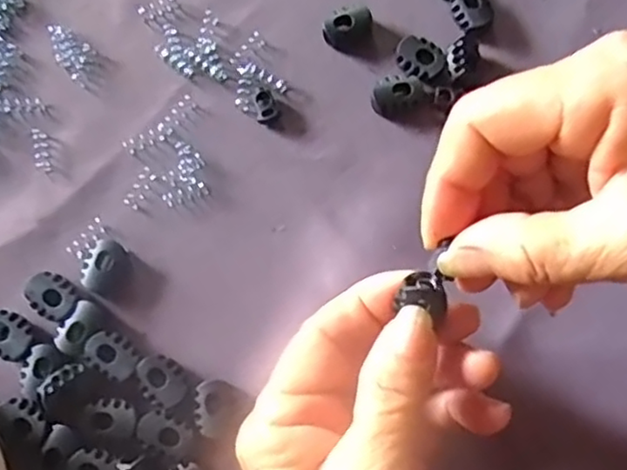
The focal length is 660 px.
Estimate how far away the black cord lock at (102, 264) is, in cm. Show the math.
Edge pixels: (119, 243), (89, 291)
Real size ≈ 2.3 cm
Apparent size = √((119 − 89)² + (291 − 243)²) = 57 px
Distance from the camera = focal length × real size ÷ apparent size = 660 × 2.3 ÷ 57 = 26.6 cm
